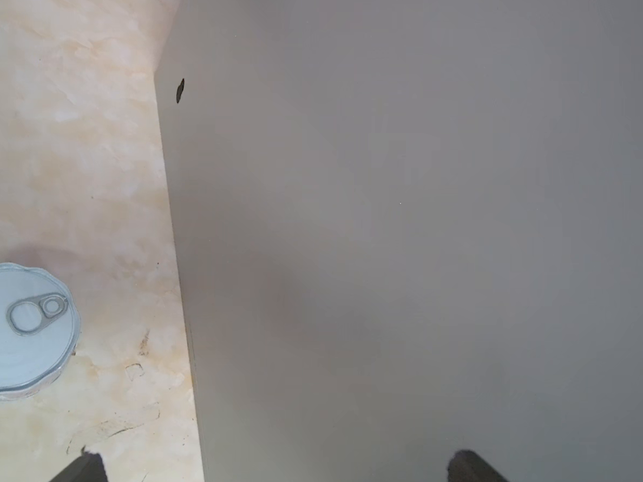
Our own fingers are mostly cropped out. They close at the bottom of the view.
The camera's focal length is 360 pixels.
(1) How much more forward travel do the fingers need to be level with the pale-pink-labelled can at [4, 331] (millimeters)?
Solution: 118 millimeters.
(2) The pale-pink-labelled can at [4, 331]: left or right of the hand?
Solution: Left.
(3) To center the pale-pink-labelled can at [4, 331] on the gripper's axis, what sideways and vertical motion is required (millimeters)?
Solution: 158 millimeters to the left; 40 millimeters down.
